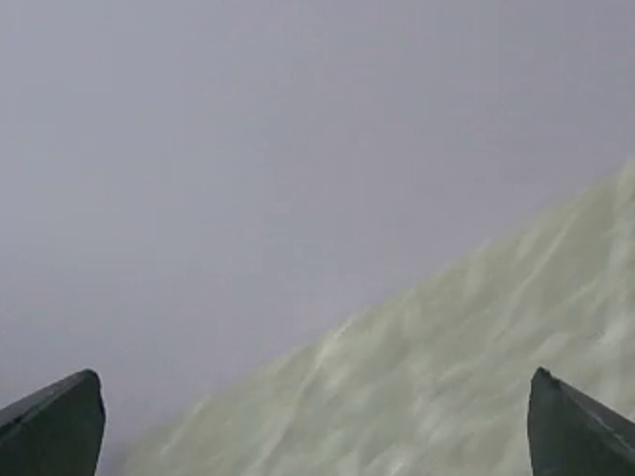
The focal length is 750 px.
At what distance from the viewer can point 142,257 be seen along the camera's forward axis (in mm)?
770

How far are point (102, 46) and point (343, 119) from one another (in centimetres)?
19.5

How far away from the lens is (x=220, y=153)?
658 millimetres

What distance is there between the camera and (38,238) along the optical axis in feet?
2.50

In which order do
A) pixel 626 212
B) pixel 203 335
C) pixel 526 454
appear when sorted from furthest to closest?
pixel 203 335
pixel 626 212
pixel 526 454

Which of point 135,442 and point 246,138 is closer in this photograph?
point 246,138

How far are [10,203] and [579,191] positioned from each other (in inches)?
20.85

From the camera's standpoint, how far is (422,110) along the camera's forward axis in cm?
60.3

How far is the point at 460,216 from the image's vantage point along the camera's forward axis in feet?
2.23

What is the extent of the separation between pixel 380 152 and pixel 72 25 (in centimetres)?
26.1

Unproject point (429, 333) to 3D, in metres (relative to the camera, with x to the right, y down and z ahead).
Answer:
(0.104, 0.089, 0.680)

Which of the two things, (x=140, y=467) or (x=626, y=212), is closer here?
(x=626, y=212)

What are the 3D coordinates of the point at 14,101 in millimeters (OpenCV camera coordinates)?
(-254, -114, 639)

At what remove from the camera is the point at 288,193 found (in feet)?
2.24

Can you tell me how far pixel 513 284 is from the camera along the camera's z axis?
0.63 metres

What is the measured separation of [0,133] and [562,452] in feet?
2.11

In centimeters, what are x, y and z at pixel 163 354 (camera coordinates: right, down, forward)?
(-18.5, 14.0, 89.0)

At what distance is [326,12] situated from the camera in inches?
21.67

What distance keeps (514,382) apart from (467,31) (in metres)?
0.27

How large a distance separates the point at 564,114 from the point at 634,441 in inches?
20.68

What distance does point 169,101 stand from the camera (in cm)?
62.2

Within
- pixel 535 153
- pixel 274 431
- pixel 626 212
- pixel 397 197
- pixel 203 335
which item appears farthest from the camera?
pixel 203 335

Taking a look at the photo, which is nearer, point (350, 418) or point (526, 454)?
point (526, 454)
